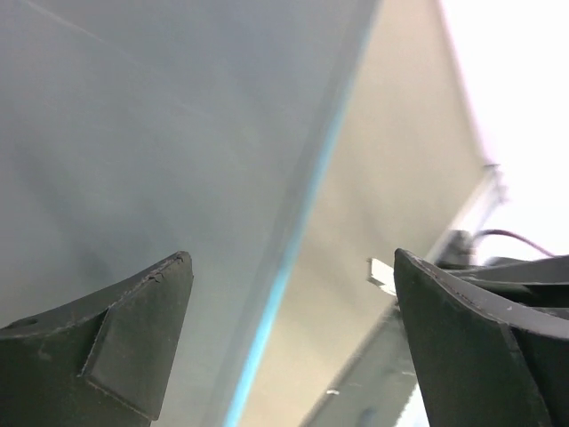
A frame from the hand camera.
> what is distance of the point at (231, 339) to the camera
The camera is 22.2cm from the point at (231, 339).
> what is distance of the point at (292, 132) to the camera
The camera is 26.4cm from the point at (292, 132).
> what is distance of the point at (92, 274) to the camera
The camera is 17.2cm from the point at (92, 274).
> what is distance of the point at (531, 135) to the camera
The camera is 57.2cm from the point at (531, 135).
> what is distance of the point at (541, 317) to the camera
The camera is 7.9cm from the point at (541, 317).
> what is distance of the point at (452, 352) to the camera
The camera is 9.4cm from the point at (452, 352).
